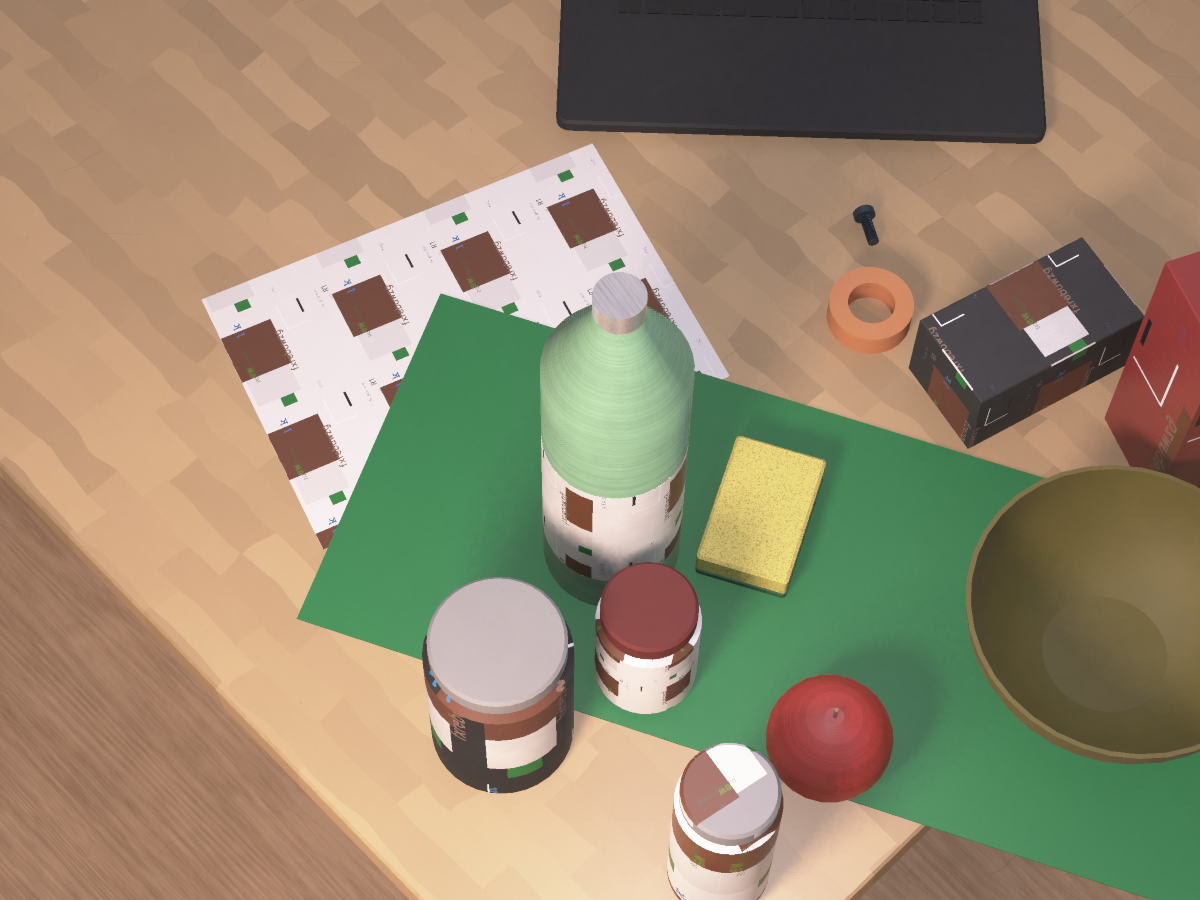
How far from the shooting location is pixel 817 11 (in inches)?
71.84

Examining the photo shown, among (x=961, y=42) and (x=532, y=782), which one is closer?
(x=532, y=782)

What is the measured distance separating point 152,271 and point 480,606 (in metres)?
0.418

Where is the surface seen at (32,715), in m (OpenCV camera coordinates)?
(-0.524, 0.245, 2.327)

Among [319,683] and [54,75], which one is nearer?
[319,683]

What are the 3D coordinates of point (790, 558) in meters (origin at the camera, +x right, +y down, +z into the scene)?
(0.121, 0.069, 1.606)

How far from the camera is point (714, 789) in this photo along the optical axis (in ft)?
4.621

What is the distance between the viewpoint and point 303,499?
5.413ft

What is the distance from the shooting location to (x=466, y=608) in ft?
4.790

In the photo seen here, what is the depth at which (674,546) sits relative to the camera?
159.0cm

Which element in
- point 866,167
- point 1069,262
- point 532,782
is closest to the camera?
point 532,782

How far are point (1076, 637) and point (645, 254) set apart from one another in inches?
15.61

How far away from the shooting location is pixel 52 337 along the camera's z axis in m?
1.705

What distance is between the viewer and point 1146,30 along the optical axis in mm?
1836

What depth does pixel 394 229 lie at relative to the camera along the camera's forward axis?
1.748m

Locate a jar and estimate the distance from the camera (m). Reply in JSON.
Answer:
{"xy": [500, 684], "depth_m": 1.438}

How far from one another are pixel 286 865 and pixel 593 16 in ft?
2.825

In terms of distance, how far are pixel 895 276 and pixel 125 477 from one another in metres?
0.533
